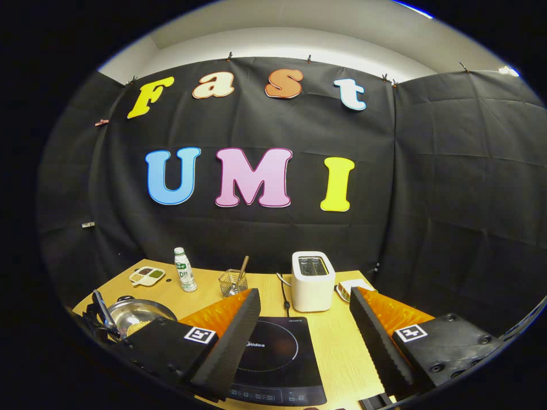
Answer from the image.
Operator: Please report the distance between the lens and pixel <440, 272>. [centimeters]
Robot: 58.3 cm
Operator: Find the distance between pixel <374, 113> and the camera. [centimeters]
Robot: 91.5 cm
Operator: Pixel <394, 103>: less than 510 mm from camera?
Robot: nope
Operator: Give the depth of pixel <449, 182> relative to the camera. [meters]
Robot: 0.613 m
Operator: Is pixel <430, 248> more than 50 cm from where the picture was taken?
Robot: yep
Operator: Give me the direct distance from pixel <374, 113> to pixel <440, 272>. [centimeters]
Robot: 116.8 cm
